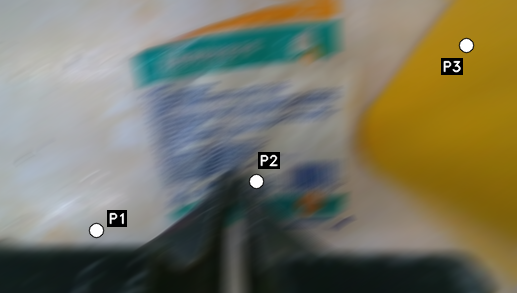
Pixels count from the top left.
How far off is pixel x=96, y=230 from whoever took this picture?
roughly 14.8 cm

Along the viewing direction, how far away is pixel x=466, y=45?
roughly 12.3 cm

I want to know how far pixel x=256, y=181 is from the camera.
roughly 15.1 cm

